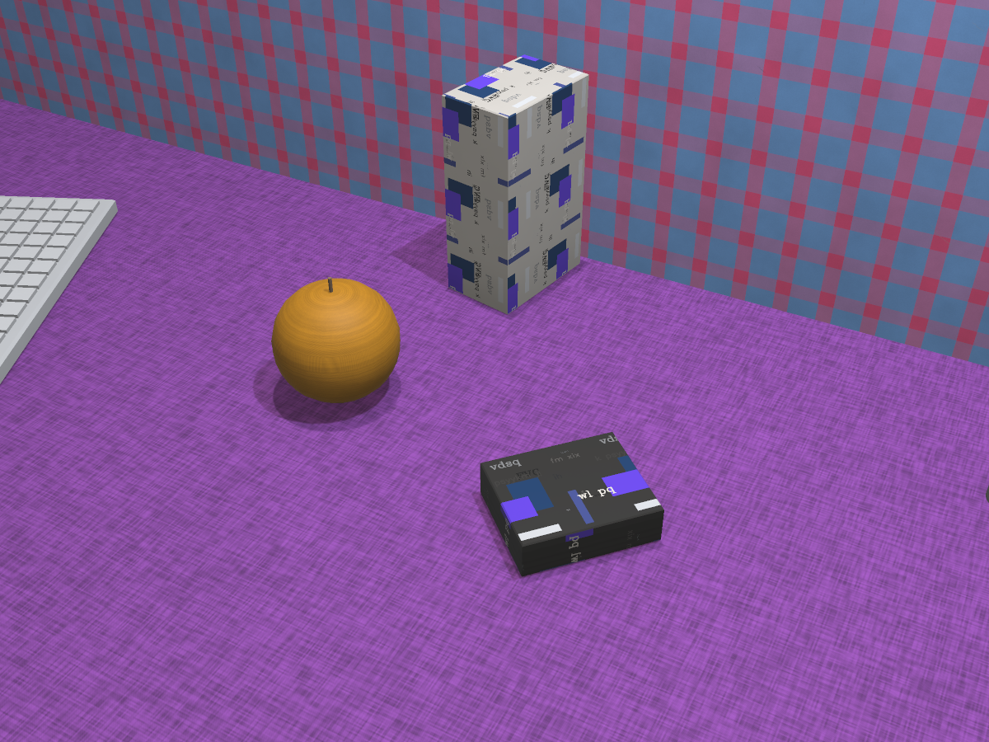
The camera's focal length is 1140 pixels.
1. Find the distance between the box at (569, 503) and the camera.
It's about 0.648 m away.
2. For the surface at (267, 572) and the surface at (134, 283), which is farther from the camera?
Probably the surface at (134, 283).
3. Can you tell how far the surface at (528, 477) is from the camera?
The surface at (528, 477) sits about 0.665 m away.
4. Tell me the distance from the viewpoint to the surface at (789, 643).
It's roughly 0.600 m from the lens.
5. What's the camera depth reading for the surface at (415, 149)?
I'd say 1.147 m.
